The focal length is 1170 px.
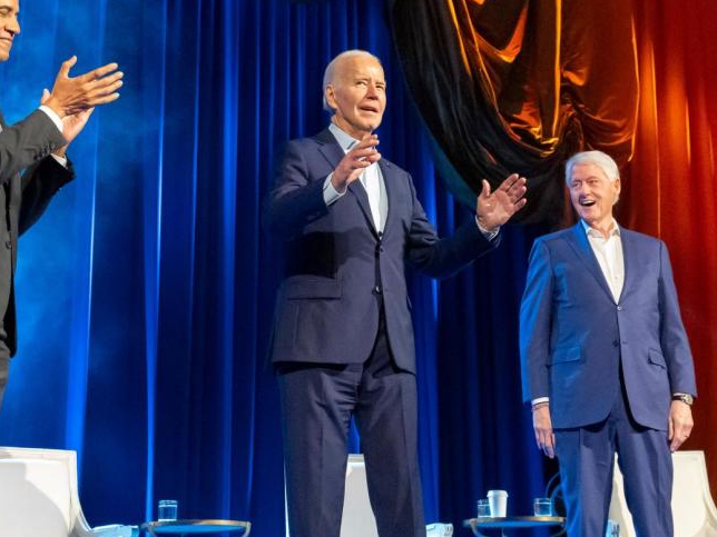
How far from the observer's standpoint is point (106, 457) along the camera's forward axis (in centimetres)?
513

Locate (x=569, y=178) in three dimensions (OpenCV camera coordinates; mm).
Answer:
(671, -287, 3750)

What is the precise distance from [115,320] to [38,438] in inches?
24.7

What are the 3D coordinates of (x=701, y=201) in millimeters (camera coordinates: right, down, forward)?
(1915, -371, 6590)

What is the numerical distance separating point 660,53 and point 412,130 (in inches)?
62.6

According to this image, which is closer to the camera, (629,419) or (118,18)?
(629,419)

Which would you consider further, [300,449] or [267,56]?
[267,56]

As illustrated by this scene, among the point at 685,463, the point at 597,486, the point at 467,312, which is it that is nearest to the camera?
the point at 597,486

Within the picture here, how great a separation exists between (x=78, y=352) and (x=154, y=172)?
3.04 feet

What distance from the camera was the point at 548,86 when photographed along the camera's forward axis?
19.8 ft

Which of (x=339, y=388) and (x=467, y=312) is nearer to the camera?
(x=339, y=388)

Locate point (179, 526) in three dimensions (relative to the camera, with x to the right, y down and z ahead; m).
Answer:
(-0.66, 0.95, 4.25)

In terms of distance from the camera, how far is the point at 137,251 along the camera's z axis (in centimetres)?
537

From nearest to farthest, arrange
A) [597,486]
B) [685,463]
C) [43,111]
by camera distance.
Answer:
[43,111], [597,486], [685,463]

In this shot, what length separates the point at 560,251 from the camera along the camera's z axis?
12.0ft

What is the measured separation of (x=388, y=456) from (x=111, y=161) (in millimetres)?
3185

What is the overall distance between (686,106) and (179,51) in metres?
2.92

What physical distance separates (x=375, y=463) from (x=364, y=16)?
4015 mm

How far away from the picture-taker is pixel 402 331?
2.72m

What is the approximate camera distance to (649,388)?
345 centimetres

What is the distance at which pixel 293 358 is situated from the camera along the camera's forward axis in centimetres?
259

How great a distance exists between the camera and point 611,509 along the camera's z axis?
4884 mm

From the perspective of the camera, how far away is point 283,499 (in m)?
5.43
